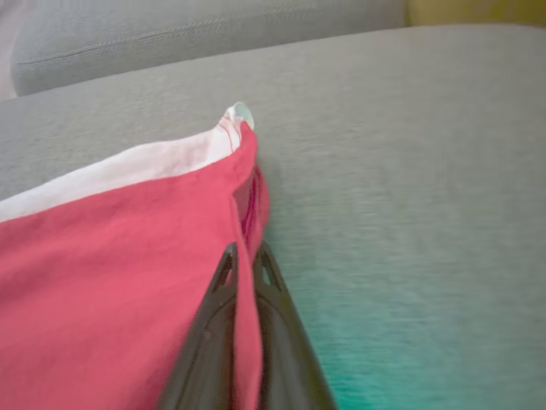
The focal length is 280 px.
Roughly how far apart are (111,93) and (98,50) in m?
0.20

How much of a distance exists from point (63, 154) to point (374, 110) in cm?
20.7

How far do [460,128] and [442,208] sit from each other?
61 mm

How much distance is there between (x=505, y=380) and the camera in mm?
100

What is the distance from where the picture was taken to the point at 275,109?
18.9 cm

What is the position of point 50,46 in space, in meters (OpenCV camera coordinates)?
(-0.298, -0.215, 0.356)

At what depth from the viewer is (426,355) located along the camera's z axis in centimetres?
10.5

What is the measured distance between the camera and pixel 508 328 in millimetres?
110

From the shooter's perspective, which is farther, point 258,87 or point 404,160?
point 258,87

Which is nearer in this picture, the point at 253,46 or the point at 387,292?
the point at 387,292

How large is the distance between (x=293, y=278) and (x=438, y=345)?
6.0 cm

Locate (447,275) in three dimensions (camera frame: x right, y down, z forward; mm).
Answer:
(73, 30, 122)

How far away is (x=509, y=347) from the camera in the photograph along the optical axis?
0.349ft

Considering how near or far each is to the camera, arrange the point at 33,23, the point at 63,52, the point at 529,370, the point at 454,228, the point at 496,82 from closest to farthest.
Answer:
the point at 529,370, the point at 454,228, the point at 496,82, the point at 63,52, the point at 33,23

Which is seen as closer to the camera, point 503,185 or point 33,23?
point 503,185

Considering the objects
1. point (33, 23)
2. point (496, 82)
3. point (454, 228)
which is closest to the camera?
point (454, 228)

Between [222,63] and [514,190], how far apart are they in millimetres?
209

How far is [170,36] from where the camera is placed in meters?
0.35

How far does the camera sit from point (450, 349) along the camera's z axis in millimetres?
106

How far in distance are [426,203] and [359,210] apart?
0.106 feet

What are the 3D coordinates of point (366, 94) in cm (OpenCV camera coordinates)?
(6.0, -7.1, 19.4)

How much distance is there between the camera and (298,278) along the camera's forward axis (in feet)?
0.40

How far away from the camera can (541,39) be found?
23.0cm
